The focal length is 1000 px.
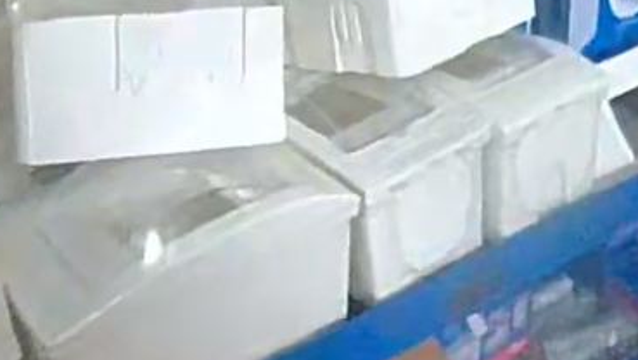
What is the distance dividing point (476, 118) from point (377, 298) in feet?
0.28

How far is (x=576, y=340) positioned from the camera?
44.03 inches

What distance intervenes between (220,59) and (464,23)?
0.394ft

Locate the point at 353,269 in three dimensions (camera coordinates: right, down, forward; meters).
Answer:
(0.013, 0.035, 0.409)

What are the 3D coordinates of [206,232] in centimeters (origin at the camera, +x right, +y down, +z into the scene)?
(-4.0, 1.9, 35.8)

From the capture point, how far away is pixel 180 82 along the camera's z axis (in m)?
0.36

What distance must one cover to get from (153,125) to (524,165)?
168mm

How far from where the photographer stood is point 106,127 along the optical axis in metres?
0.36

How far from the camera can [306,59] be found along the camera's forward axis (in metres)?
0.43

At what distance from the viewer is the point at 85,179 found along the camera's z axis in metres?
0.38

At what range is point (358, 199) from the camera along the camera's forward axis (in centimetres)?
38.8

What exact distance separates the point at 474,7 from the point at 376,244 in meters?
0.11

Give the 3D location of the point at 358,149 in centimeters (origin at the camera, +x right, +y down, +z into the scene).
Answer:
(1.6, -1.3, 41.1)

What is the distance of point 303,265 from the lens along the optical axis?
0.39 meters

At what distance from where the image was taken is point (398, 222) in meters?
0.41

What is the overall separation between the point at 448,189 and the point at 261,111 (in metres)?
0.10

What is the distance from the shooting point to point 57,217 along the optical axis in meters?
0.36
